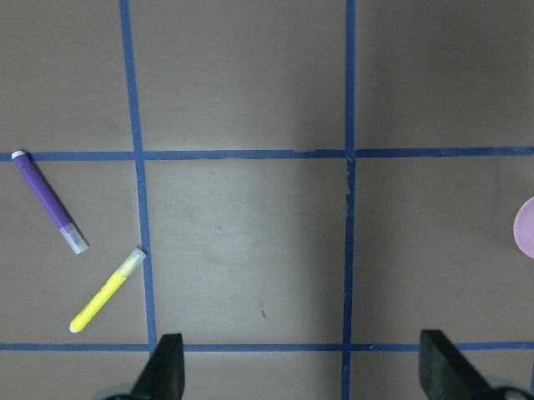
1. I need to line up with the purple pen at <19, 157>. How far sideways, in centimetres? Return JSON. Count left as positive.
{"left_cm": 29.0}
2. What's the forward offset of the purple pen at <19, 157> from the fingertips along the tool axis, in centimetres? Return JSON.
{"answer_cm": 27.7}
